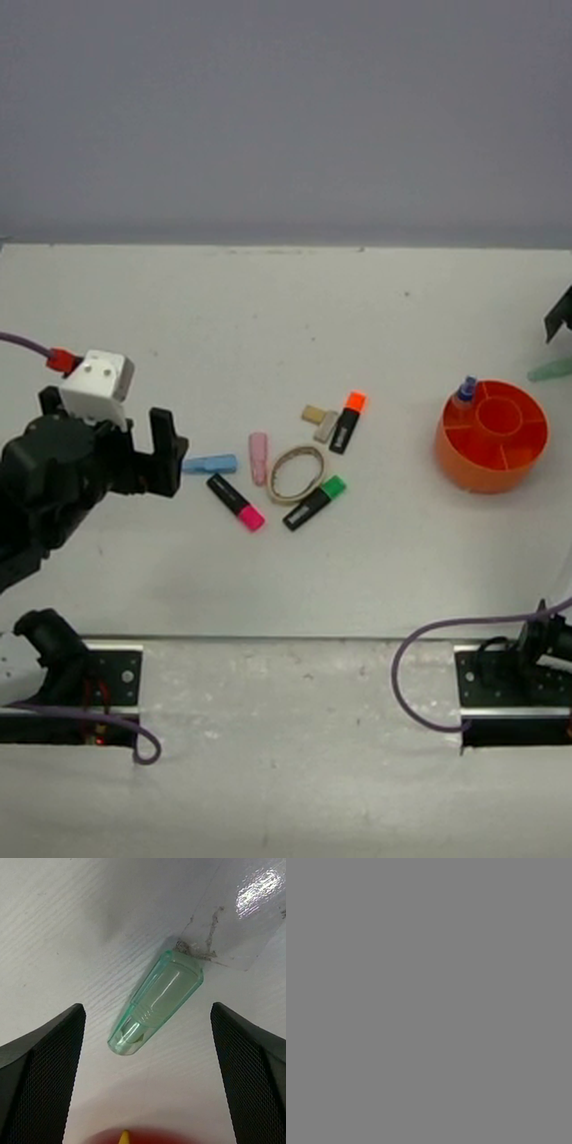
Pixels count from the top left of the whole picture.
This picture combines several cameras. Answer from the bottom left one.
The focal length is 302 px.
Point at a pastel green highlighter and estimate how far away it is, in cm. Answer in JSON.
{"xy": [156, 1000], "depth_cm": 17.2}
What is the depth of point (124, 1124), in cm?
26.2
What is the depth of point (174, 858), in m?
0.144
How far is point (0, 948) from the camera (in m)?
0.179
